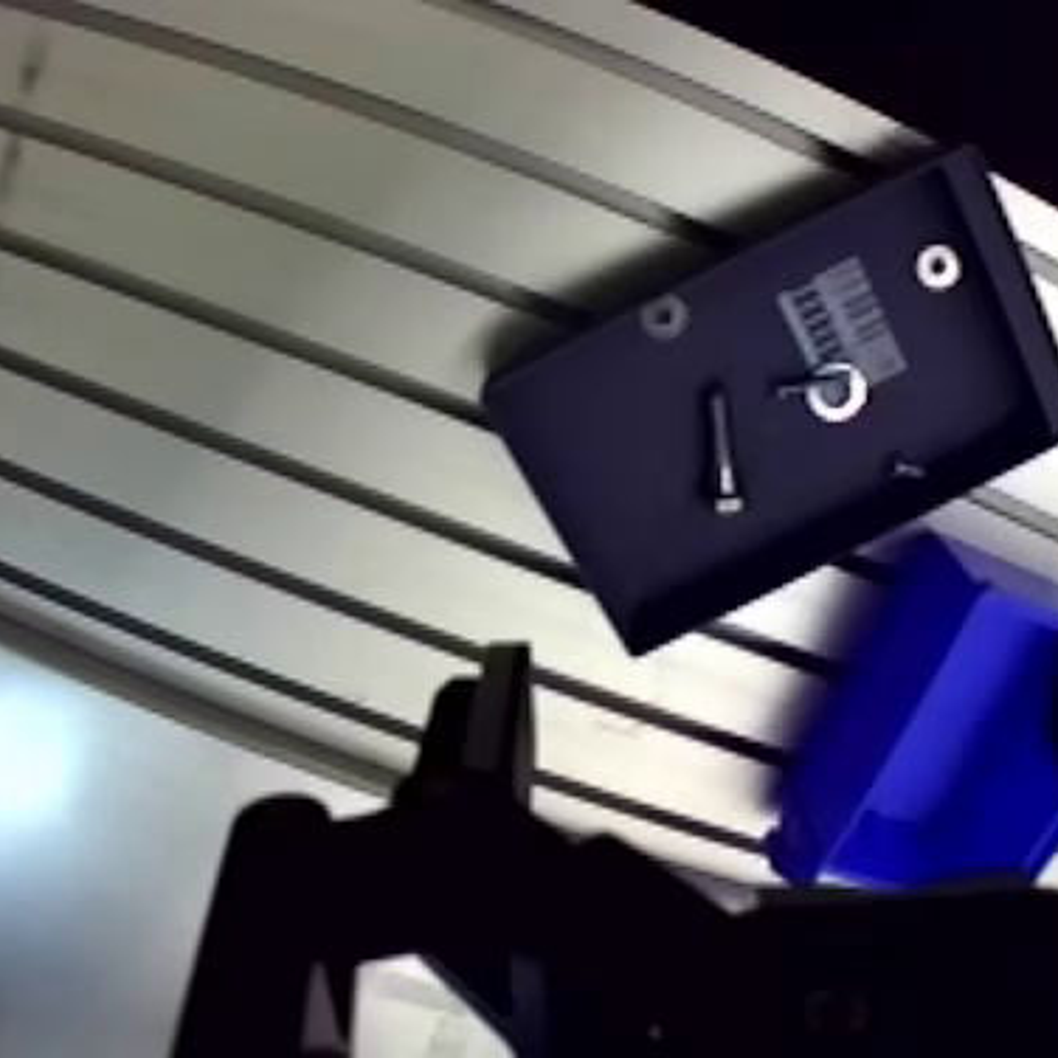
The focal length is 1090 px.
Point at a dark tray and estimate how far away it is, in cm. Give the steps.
Pixel: (597, 406)
Edges: (556, 522), (1028, 284)
Size in the image = √((1028 − 556)² + (522 − 284)²) = 529 px
Physical size ≈ 21.0 cm
Distance = focal length × physical size ÷ size in the image = 1090 × 21.0 ÷ 529 = 43.3 cm
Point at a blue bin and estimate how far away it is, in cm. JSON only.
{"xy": [927, 792], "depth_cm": 50.0}
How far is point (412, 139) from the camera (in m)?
0.388
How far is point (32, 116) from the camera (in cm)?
37.9
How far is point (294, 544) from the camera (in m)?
0.445
